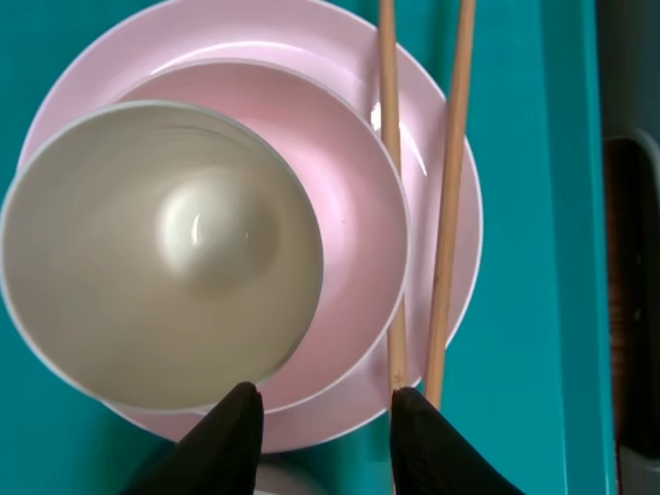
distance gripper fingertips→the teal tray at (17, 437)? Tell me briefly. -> 18.4 centimetres, roughly.
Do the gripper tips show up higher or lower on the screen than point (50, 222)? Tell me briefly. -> In the 2D image, the gripper tips appear lower than point (50, 222).
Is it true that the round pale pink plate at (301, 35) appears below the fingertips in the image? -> No.
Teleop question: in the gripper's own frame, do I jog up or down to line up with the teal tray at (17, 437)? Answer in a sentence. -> For pointing at the teal tray at (17, 437), the required vertical shift in the end effector's frame is down.
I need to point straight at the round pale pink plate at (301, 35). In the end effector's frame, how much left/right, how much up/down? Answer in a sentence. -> Shift 1.0 centimetres to the left and 7.1 centimetres up.
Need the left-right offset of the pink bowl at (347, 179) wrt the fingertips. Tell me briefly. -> 0.9 centimetres to the right.
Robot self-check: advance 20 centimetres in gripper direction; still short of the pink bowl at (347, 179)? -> No
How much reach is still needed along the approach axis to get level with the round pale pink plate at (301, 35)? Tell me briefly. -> The round pale pink plate at (301, 35): 12.5 centimetres.
